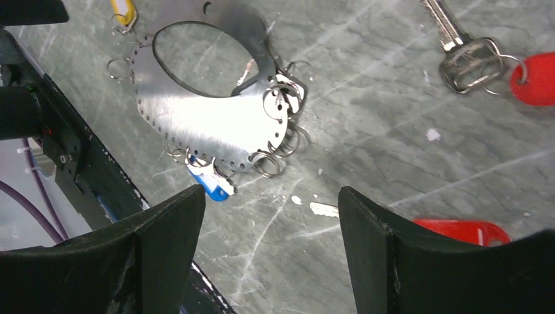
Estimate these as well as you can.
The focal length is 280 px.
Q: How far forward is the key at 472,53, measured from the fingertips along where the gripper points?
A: About 38 mm.
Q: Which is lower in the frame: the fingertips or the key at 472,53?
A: The fingertips.
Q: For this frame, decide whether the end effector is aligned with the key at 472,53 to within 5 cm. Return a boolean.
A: False
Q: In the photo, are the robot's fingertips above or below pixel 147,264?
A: Above.
